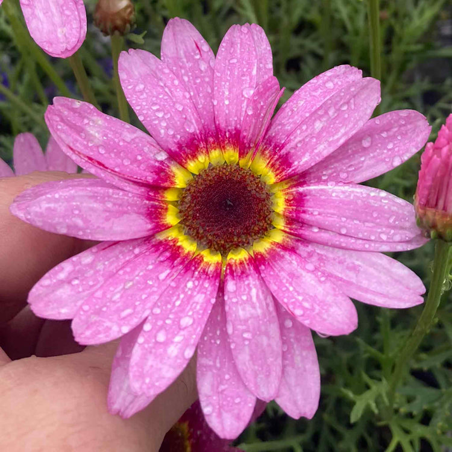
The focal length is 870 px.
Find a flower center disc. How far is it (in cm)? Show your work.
Pixel: (225, 208)
Edges: (179, 208), (270, 207)
Size in the image = sqrt((270 - 179)**2 + (208 - 207)**2) = 91 px
Real size ~ 1.6 cm
Depth = focal length * real size / size in the image = 870 * 1.6 / 91 = 15.3 cm
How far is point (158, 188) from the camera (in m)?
0.147
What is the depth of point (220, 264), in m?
0.146
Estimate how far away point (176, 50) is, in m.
0.144
